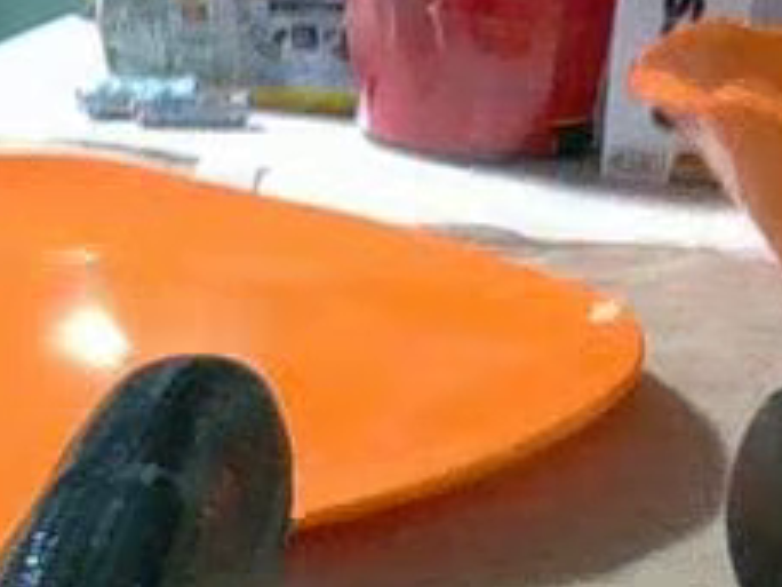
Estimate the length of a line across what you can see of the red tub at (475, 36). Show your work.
Real span ≈ 10.0 cm
Opposite edges: (348, 36), (608, 36)
Span in pixels = 608 − 348 = 260 px
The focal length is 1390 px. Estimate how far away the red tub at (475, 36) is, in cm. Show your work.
Distance from the camera = focal length × real span ÷ span in pixels = 1390 × 10.0 ÷ 260 = 53.5 cm
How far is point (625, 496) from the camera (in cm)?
24.5
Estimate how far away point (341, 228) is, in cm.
35.9
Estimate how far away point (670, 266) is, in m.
0.390
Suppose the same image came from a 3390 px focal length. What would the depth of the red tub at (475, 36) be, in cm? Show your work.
Distance from the camera = focal length × real span ÷ span in pixels = 3390 × 10.0 ÷ 260 = 130.4 cm
